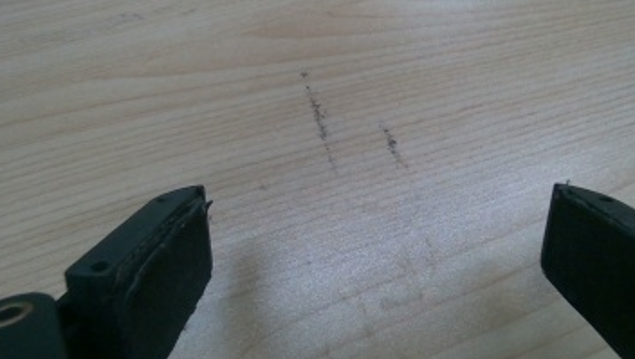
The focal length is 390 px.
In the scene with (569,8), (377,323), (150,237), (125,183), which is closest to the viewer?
(150,237)

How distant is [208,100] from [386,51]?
0.219ft

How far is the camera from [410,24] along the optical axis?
0.484 feet

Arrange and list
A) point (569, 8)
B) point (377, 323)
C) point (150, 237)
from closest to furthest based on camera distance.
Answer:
point (150, 237), point (377, 323), point (569, 8)

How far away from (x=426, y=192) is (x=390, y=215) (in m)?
0.014

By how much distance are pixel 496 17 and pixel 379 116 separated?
0.213 ft

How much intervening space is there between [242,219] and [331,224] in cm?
2.7

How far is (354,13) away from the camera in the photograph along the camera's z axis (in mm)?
151

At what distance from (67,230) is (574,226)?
0.445 feet

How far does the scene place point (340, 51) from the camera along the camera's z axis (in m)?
0.144

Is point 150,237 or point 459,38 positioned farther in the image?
point 459,38

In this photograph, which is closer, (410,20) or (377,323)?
(377,323)

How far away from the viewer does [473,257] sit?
0.360ft

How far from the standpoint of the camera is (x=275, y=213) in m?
0.119

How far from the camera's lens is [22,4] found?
163 mm

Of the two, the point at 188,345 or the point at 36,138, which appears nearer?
the point at 188,345

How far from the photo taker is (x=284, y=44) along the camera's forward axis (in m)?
0.146

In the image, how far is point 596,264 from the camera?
74mm

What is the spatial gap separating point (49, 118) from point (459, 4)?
156 millimetres

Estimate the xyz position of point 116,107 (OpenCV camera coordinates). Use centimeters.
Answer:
(-7.0, -2.5, 13.8)

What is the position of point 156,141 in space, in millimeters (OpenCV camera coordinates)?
(-54, -13, 132)

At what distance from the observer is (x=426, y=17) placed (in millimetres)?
148

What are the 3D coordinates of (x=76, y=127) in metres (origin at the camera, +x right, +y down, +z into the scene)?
(-0.082, -0.018, 0.136)
